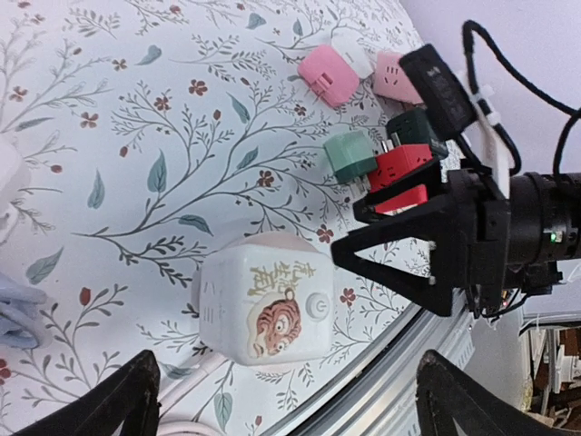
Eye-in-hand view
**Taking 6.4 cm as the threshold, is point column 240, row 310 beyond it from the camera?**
Yes.

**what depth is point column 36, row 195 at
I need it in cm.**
15.3 cm.

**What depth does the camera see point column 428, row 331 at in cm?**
34.0 cm.

